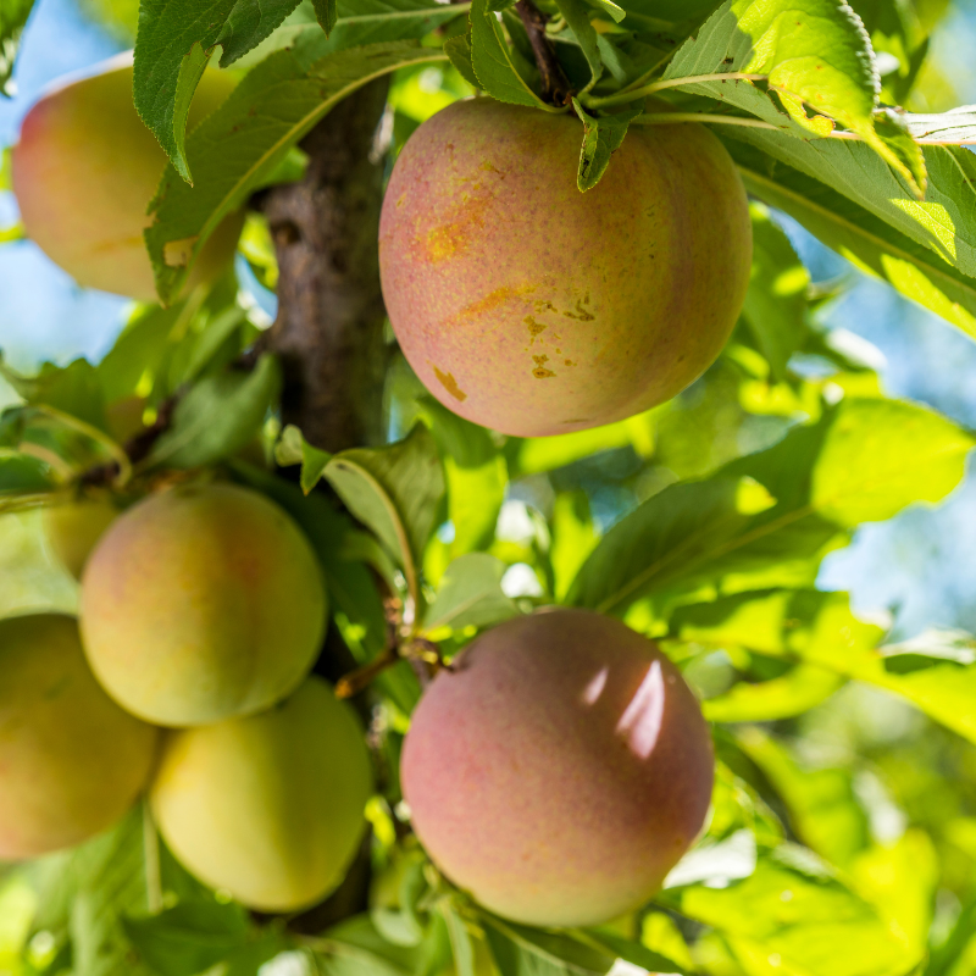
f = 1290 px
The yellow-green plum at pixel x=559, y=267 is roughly 54 millimetres across.
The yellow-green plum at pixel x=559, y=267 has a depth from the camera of 184 millimetres.
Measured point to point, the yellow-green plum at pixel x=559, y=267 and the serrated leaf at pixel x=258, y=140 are 65 millimetres apart.
